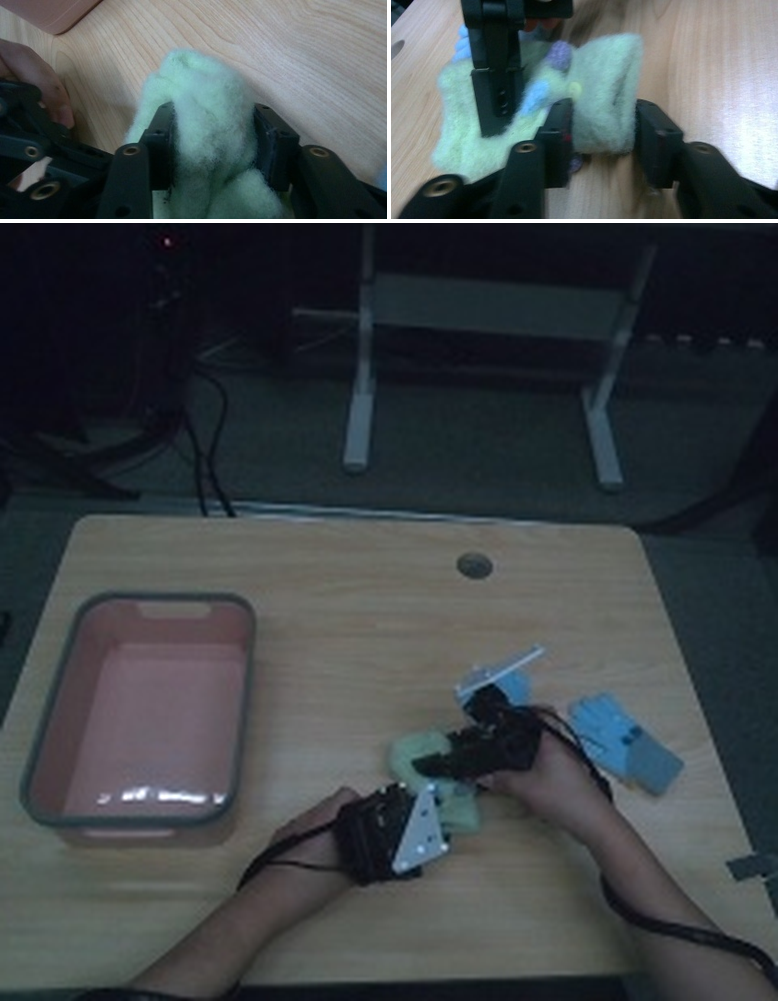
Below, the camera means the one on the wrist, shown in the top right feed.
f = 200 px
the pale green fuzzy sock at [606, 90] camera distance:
8.7 cm
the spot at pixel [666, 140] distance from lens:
6.8 cm
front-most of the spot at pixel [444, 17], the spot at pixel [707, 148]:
the spot at pixel [707, 148]
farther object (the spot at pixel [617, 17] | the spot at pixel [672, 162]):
the spot at pixel [617, 17]
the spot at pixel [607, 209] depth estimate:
9.8 cm
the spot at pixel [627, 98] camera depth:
8.9 cm
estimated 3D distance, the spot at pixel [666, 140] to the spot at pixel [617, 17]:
12.4 cm
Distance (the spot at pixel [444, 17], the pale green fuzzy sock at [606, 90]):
32.7 cm
